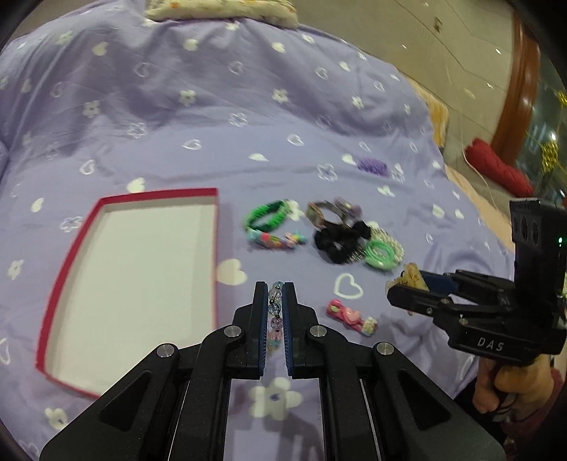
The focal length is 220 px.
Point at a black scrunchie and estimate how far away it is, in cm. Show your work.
Position in the image: (337, 240)
Endpoints: (328, 223), (356, 250)
Size in the image = sqrt((356 - 328)^2 + (250 - 223)^2) = 39 px
Actual size ≈ 5.2 cm
Depth = focal length * actual size / size in the image = 220 * 5.2 / 39 = 29.3 cm
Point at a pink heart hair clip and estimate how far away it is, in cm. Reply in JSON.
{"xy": [337, 311], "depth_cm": 20.9}
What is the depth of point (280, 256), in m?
0.27
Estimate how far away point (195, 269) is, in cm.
24.3
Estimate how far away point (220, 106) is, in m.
0.46
